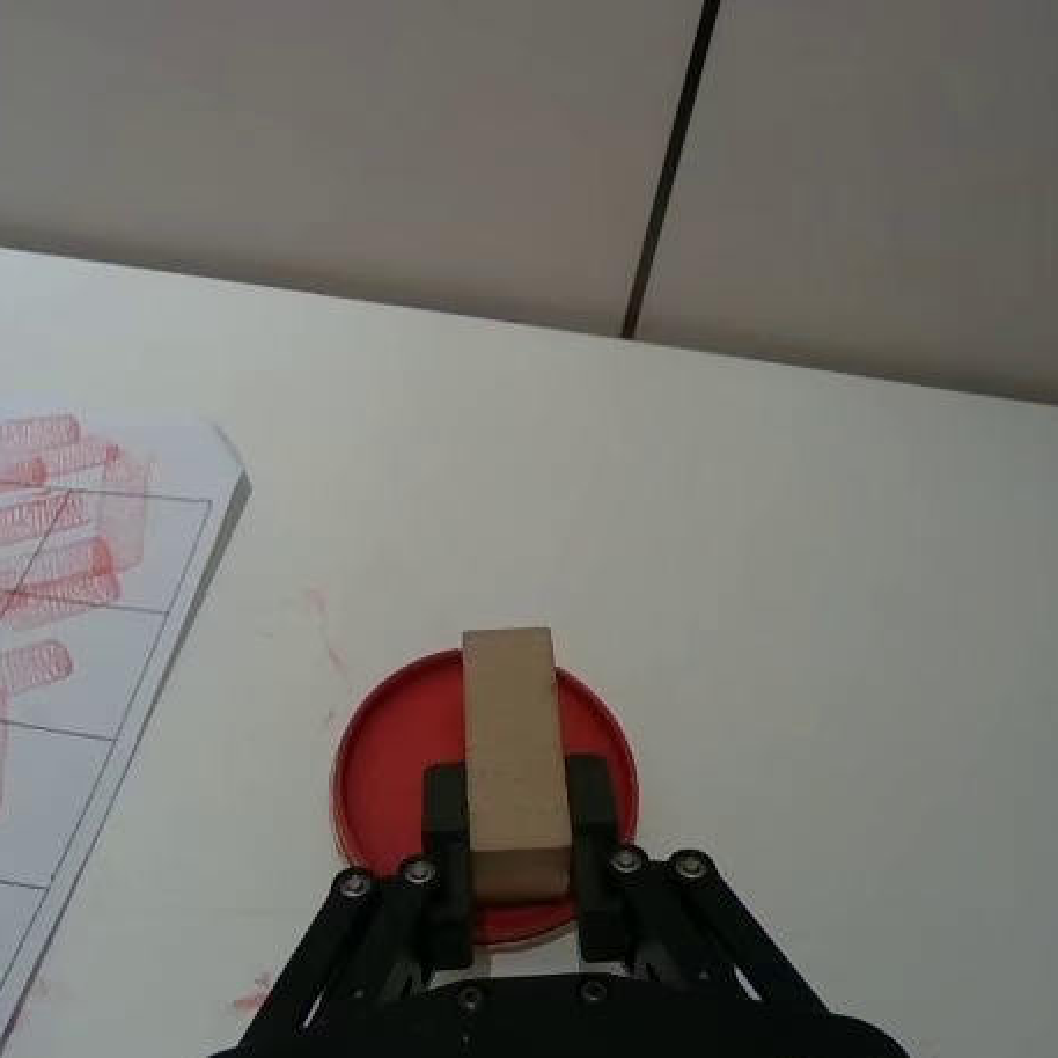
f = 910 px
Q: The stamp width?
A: 1.8 centimeters
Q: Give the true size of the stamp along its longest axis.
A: 5.1 centimeters, roughly.
